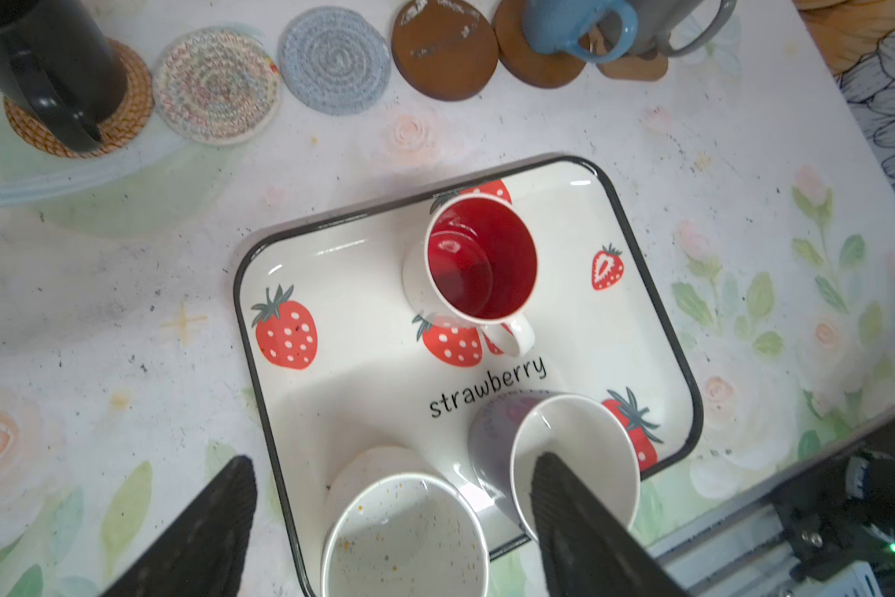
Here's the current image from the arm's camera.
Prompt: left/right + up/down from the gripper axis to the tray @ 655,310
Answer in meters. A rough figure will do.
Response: Move the gripper 0.24 meters right and 0.12 meters down.

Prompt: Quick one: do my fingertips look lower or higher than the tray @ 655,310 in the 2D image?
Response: The fingertips are lower in the 2D image.

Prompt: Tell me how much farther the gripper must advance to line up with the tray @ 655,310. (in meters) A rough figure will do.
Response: I'd say 0.24 meters.

